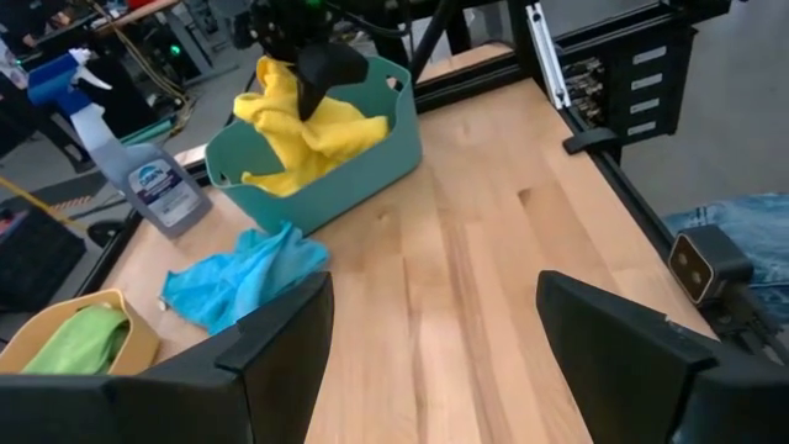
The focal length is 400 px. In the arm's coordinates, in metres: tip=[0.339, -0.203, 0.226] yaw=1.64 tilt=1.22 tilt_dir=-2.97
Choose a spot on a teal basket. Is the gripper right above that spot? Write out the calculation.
Teal basket: pixel (369, 160)
Where the gripper would land: below the image
Error right in the image ≈ -0.098 m
Error up in the image ≈ 0.370 m
Image right, in the arm's axes = (cos(yaw), sin(yaw)) = (cos(1.64), sin(1.64)) = (-0.069, 0.998)
Image up, in the arm's axes = (-sin(yaw), cos(yaw)) = (-0.998, -0.069)
Move = error right × image right + error up × image up = -0.098 × (-0.069, 0.998) + 0.370 × (-0.998, -0.069) = (-0.362, -0.123) m
New position = tip + move = (0.339, -0.203) + (-0.362, -0.123) = (-0.023, -0.326) m
Length of the move = √((-0.362)² + (-0.123)²) = 0.382 m
Lined up (within 0.02 m)? 0.382 ≥ 0.02, so no
